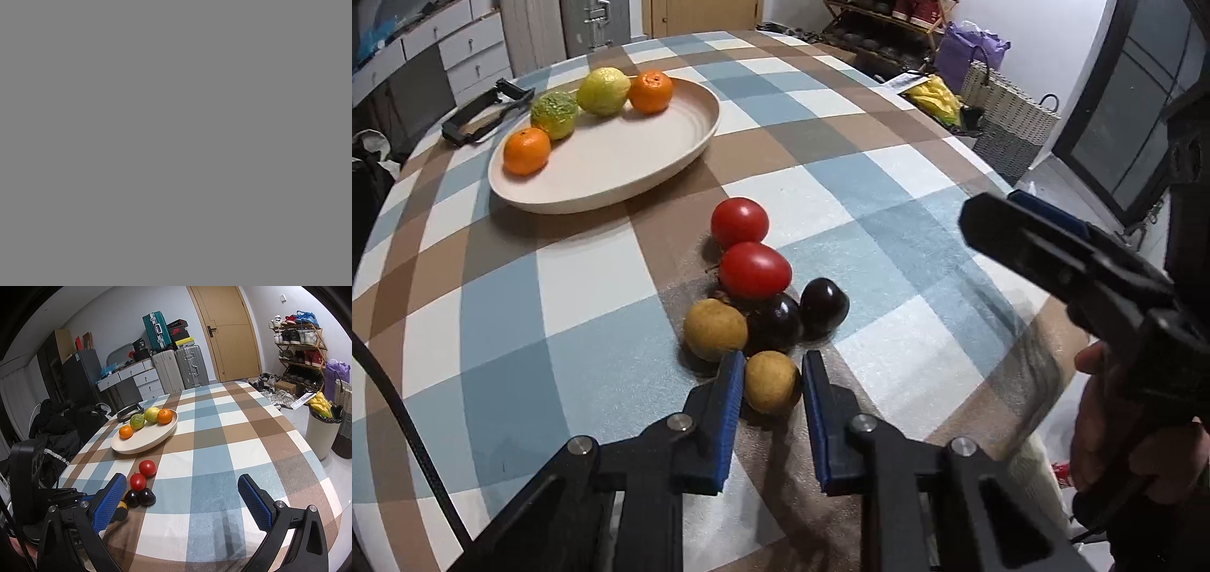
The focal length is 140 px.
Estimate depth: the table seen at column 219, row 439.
271 mm
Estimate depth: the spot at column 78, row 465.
356 mm
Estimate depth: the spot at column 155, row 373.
1949 mm
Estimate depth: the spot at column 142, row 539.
137 mm
